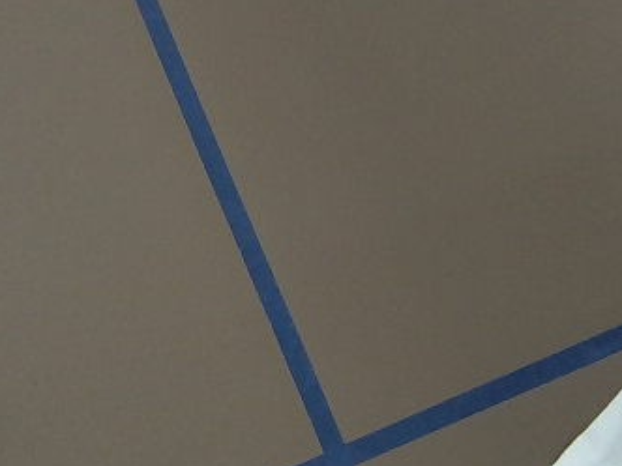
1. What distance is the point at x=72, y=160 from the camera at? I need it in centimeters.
41.6
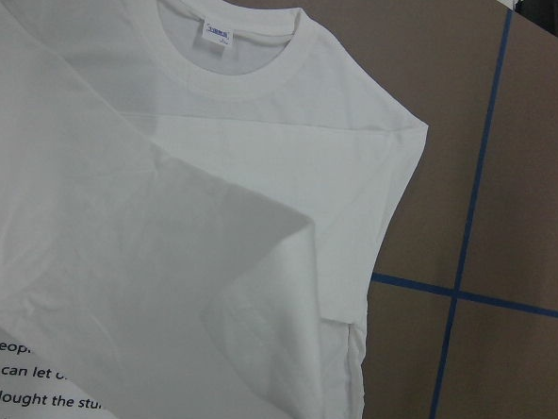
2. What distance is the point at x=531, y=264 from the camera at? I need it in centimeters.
63.1
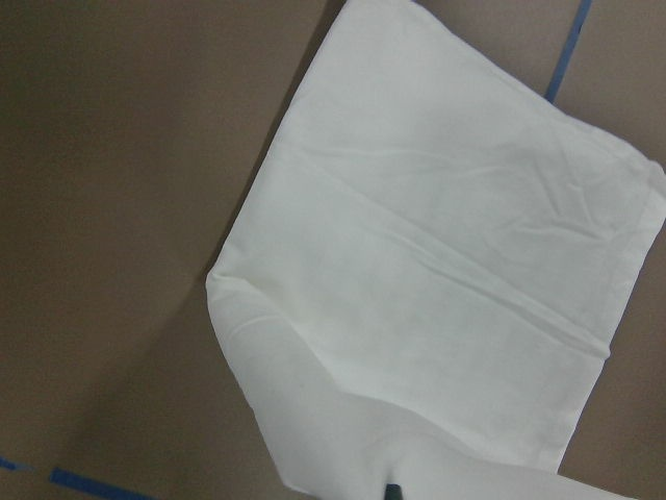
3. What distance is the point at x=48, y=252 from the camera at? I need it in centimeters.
32.3
